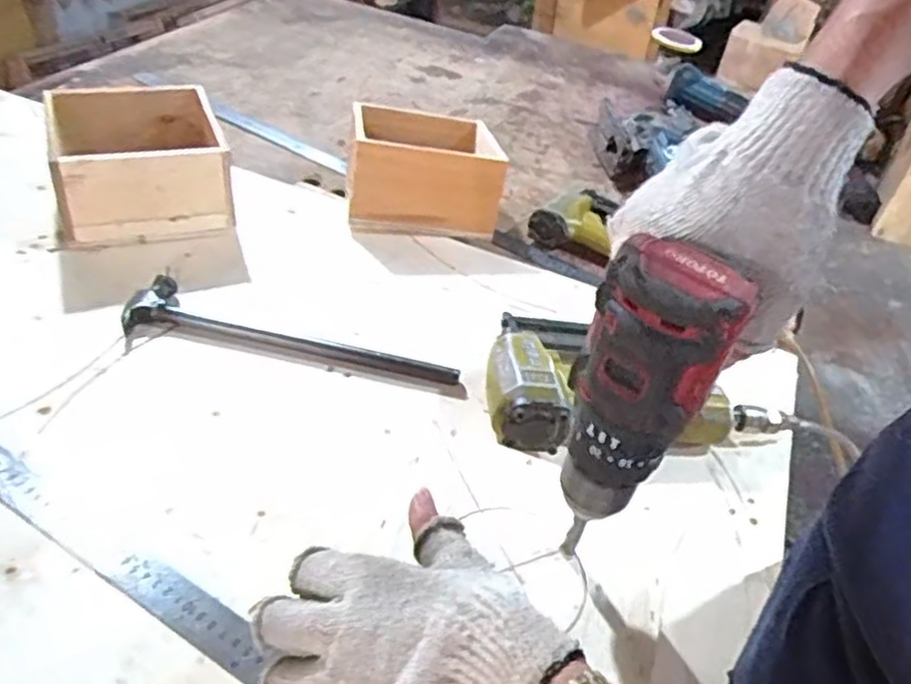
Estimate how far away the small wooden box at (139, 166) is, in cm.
79.3
